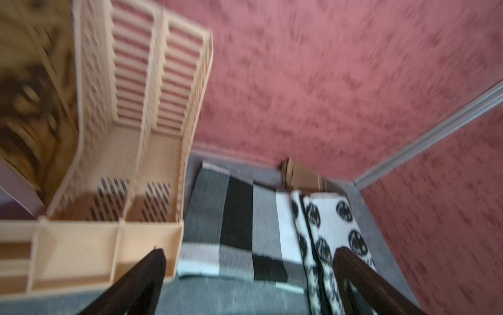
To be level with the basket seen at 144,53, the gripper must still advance 11.9 in.
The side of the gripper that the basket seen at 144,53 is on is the left.
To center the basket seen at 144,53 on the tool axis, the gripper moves 7.6 in to the left and 3.9 in up.
